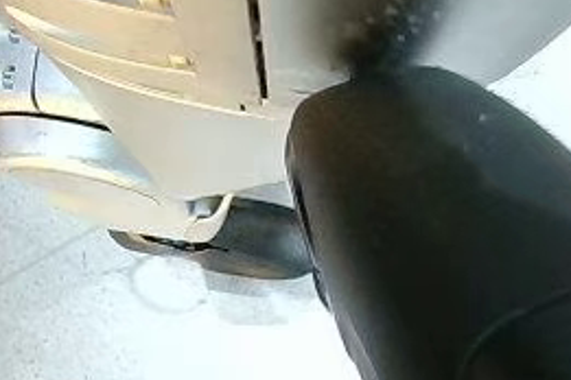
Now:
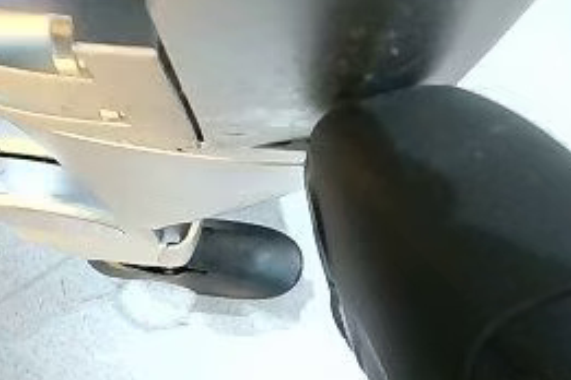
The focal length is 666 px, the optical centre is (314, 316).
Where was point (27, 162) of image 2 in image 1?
[66, 124]
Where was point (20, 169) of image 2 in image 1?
[59, 131]
